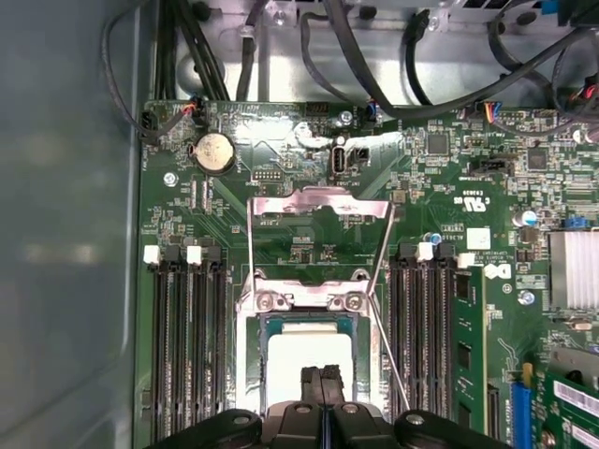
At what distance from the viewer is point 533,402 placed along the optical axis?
7.46 inches

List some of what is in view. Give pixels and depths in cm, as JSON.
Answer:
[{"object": "cpu", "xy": [309, 350], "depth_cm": 19.0}, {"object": "socket", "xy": [253, 366], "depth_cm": 19.5}]

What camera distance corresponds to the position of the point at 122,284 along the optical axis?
0.18 metres

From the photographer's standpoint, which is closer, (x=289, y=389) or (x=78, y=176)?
(x=78, y=176)

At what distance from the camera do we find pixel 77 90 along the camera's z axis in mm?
143

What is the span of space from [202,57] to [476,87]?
166mm

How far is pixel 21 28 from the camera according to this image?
11.2 cm

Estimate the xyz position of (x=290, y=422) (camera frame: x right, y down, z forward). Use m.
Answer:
(-0.002, 0.053, 0.101)

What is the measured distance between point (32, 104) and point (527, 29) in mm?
271

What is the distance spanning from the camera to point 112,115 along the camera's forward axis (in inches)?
6.80

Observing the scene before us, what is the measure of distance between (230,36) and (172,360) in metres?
0.19

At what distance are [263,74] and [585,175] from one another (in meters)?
0.20

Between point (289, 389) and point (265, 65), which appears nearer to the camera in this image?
point (289, 389)

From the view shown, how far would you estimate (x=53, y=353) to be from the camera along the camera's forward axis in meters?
0.13

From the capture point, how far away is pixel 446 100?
0.22m

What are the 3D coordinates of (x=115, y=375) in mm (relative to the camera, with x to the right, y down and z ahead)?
(-88, 70, 177)

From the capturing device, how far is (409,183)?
0.679 ft

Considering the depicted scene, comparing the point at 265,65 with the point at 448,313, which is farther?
the point at 265,65
